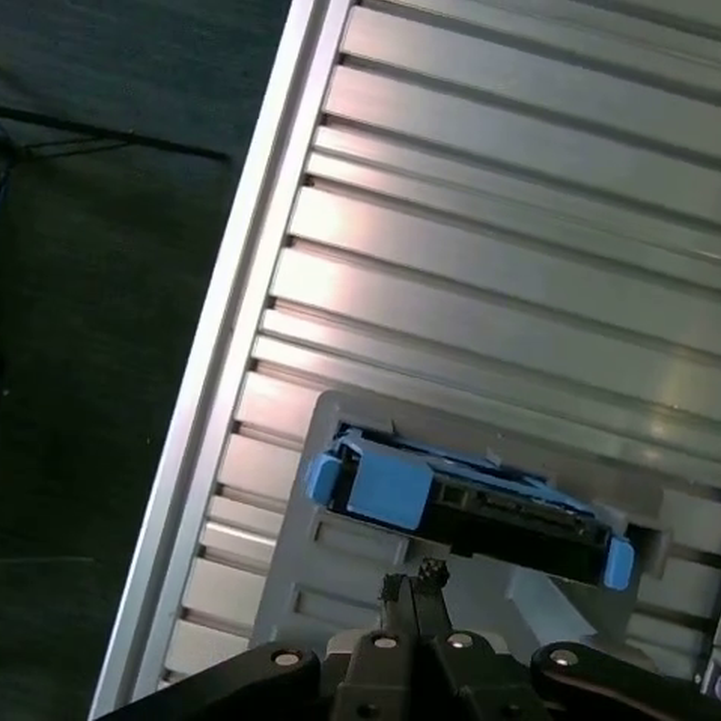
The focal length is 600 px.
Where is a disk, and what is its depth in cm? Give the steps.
Pixel: (473, 506)
Endpoints: (315, 460), (634, 558)
Size in pixels = sqrt((634 - 315)^2 + (558 - 460)^2) = 334 px
True size: about 11.4 cm
Depth = focal length * true size / size in pixels = 600 * 11.4 / 334 = 20.5 cm
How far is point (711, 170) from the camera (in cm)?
36.8
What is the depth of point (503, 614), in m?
0.357
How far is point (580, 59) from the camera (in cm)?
36.9
